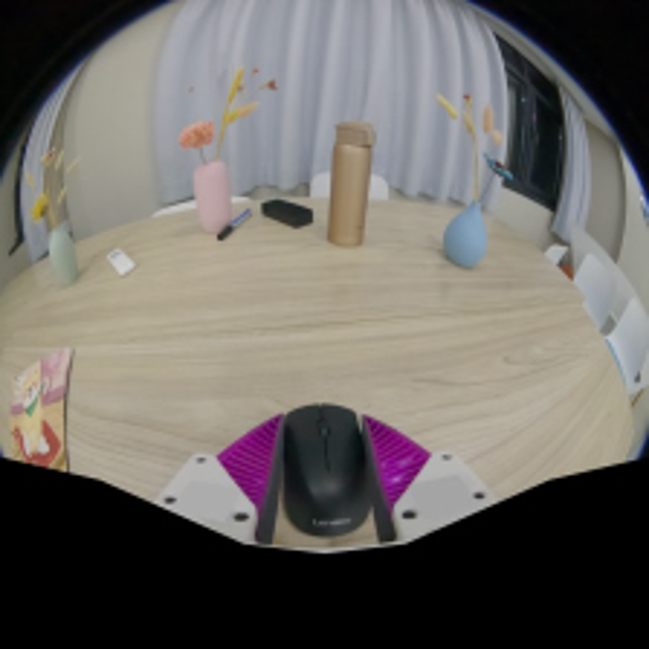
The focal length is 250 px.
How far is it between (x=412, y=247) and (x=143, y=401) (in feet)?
1.60

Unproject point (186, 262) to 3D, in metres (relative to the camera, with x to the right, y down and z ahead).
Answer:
(-0.231, -0.103, 0.372)

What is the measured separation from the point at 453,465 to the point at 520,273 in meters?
0.57

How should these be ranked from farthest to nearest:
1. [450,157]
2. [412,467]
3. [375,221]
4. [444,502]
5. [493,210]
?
[493,210] → [450,157] → [375,221] → [412,467] → [444,502]

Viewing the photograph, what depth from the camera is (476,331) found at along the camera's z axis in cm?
29.4

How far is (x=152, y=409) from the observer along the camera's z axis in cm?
18.5

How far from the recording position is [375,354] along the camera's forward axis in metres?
0.26

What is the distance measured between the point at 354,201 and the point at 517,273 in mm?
411

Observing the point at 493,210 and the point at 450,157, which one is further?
the point at 493,210

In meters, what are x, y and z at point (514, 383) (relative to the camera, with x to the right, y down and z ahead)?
(0.226, 0.072, 0.232)

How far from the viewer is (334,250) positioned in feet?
1.37

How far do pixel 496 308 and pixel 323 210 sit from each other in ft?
1.46

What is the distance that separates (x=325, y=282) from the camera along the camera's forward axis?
1.132 feet

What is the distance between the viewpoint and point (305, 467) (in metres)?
0.11

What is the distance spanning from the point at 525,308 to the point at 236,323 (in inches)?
18.56

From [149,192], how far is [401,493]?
1275mm

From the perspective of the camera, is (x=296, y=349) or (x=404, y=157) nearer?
(x=296, y=349)

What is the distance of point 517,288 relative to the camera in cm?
39.9

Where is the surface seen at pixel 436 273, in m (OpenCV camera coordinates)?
(0.186, -0.084, 0.392)

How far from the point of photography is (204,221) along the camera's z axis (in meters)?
0.43

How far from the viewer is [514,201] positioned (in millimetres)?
1112

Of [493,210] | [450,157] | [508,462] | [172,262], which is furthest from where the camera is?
[493,210]

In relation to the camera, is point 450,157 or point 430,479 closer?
point 430,479
